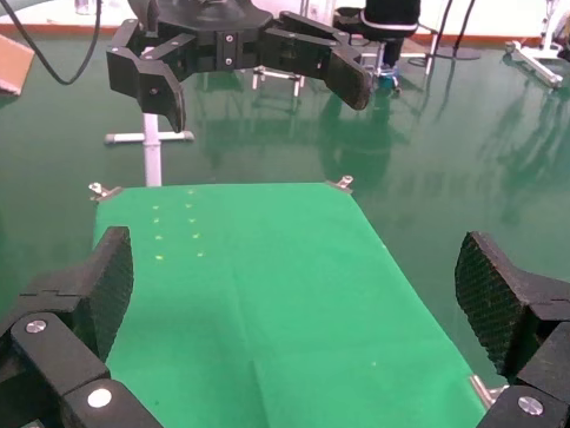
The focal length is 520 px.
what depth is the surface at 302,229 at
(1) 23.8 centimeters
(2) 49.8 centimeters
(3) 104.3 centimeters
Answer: 3
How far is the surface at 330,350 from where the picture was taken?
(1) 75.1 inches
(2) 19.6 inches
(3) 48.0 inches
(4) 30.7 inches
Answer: 4
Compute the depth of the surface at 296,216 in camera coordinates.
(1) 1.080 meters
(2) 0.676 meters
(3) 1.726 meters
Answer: 1
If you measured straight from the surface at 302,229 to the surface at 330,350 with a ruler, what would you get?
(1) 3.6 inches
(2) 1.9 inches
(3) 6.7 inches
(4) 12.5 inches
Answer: 4
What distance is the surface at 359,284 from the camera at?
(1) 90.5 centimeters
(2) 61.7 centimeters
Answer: 1
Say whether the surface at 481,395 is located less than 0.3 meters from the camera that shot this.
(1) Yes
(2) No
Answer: 2
